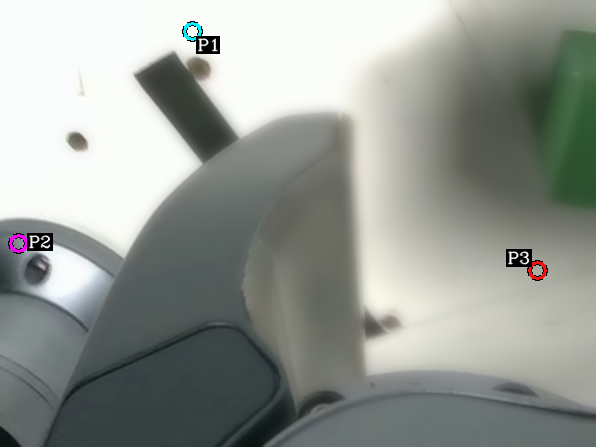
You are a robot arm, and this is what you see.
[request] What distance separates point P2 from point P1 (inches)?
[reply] 5.0 inches
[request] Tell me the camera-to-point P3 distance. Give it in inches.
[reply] 9.8 inches
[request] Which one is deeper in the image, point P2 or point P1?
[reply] point P2
